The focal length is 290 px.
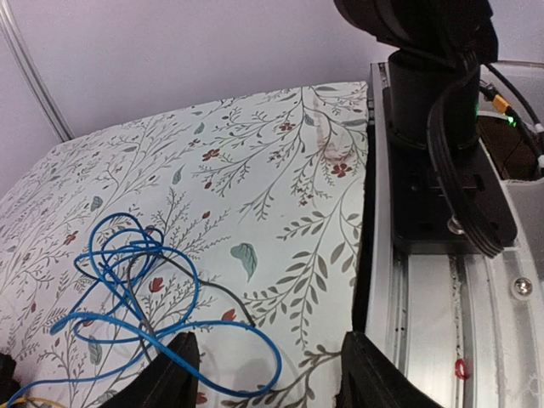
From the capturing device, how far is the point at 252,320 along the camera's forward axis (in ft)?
0.431

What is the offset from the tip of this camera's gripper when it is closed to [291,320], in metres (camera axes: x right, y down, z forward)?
(0.010, 0.004, 0.033)

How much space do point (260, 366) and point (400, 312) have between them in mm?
66

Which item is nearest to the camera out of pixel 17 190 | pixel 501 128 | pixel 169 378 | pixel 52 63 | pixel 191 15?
pixel 169 378

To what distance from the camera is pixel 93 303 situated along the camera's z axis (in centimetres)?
16.4

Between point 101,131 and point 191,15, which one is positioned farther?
point 101,131

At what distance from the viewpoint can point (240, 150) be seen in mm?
261

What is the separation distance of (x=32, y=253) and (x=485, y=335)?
0.374m

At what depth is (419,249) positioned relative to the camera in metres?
0.129

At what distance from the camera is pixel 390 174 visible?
0.169 meters

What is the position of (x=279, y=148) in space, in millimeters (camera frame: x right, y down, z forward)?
(8, -44, 244)

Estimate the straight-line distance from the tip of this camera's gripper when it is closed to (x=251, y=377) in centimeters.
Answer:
3.0

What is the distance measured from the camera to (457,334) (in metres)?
0.095

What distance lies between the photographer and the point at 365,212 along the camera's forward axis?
0.168 metres

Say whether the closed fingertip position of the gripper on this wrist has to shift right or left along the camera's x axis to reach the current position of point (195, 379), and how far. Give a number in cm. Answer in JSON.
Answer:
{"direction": "left", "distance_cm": 2.6}

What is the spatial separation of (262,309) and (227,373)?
0.117 feet

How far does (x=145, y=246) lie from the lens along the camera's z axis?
0.190m

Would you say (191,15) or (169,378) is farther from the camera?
(191,15)

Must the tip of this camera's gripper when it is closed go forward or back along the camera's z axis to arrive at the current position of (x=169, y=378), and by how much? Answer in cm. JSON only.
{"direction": "back", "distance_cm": 2.9}

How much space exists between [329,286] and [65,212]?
30.6 centimetres

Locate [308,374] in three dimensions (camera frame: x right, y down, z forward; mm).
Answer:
(16, 72, 104)

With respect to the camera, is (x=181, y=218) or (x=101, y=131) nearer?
(x=181, y=218)

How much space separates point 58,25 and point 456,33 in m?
0.674

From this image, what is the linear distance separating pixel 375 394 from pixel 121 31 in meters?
0.569

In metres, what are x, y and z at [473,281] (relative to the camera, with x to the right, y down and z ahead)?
(0.095, 0.038, 0.109)

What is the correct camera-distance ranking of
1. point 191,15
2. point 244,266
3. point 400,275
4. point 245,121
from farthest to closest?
point 191,15 > point 245,121 > point 244,266 > point 400,275

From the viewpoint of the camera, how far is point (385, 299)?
120 mm
